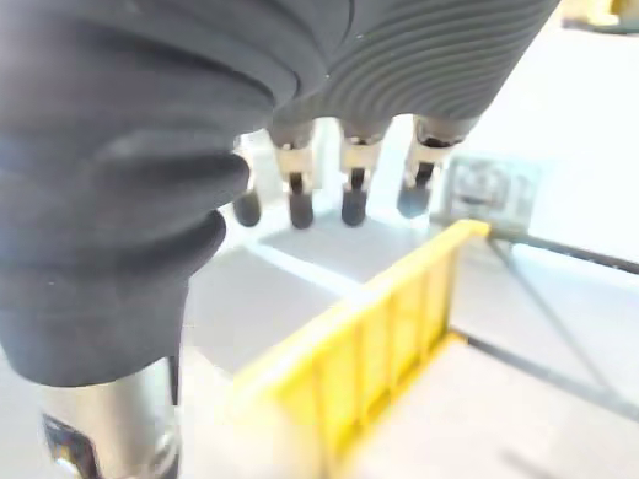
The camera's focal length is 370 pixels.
Operator: What's the depth to the spot at pixel (32, 342), in m? A rough figure will do. Digits only.
Robot: 0.07
Operator: If you measured from the camera, would the spot at pixel (427, 155) or the spot at pixel (105, 348) be closer?
Robot: spot at pixel (105, 348)
Operator: Compute the norm of the vector from the spot at pixel (32, 342) to the spot at pixel (90, 367). Measure in m. A rough figure will do. Digits only.
Robot: 0.01
Operator: For this image, determine the depth of the spot at pixel (215, 84). Measure in m. A rough figure will do. Digits only.
Robot: 0.06
Operator: What distance separates the spot at pixel (37, 312) from the camera, in m? A rough figure will do. Digits only.
Robot: 0.06
Operator: Find the real distance, not the image one, between the spot at pixel (105, 348) and the spot at pixel (156, 76). Measure in m. A rough figure will do. Digits only.
Robot: 0.05
Operator: Does the spot at pixel (90, 367) appear closer to the camera than the spot at pixel (156, 76) in this picture? (Y/N)
Robot: N
